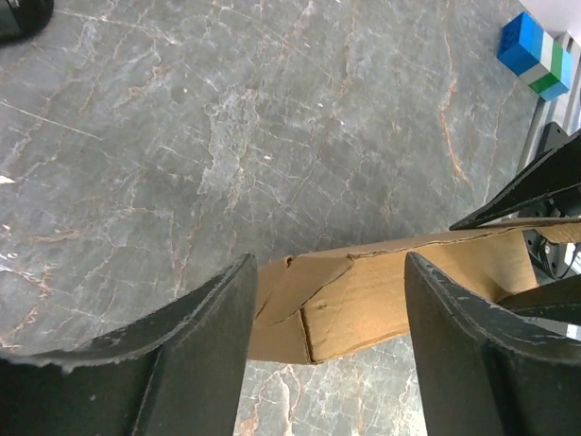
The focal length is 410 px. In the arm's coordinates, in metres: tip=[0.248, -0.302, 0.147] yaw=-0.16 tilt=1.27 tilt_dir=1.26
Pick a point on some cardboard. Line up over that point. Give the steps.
Cardboard: at (332, 298)
Going straight down, the gripper lands at: (267, 290)
Offset right in the image ≈ 0.024 m
Offset up in the image ≈ -0.005 m
Image right, in the arm's axes = (cos(yaw), sin(yaw)) = (cos(-0.16), sin(-0.16)) = (0.987, -0.159)
Image up, in the arm's axes = (-sin(yaw), cos(yaw)) = (0.159, 0.987)
Move = offset right · image right + offset up · image up = 0.024 · (0.987, -0.159) + (-0.005) · (0.159, 0.987) = (0.023, -0.009) m
New position = tip + move = (0.248, -0.302) + (0.023, -0.009) = (0.271, -0.311) m
Distance to move = √(0.023² + (-0.009)²) = 0.025 m
Lined up before the move (within 0.02 m)? 0.025 ≥ 0.02, so no
